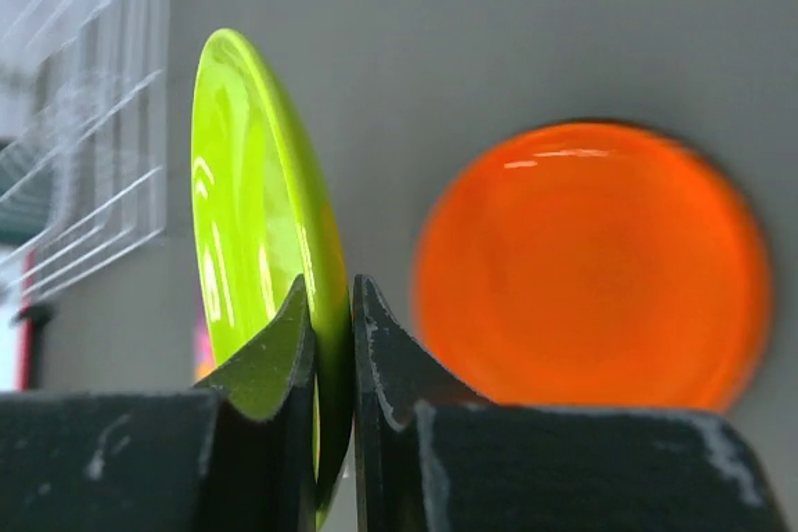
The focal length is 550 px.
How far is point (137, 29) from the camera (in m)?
0.650
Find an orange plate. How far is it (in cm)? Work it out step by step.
Location: (593, 263)
Endpoints: (418, 259), (767, 269)
Apparent size = √((767 − 418)² + (269 − 259)²) = 349 px
Physical size ≈ 15.2 cm
Distance from the camera = focal length × physical size ÷ apparent size = 550 × 15.2 ÷ 349 = 24.0 cm
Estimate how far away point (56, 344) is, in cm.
62.1
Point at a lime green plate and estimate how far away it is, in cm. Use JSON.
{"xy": [263, 215], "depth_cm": 21.0}
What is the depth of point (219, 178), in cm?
23.1
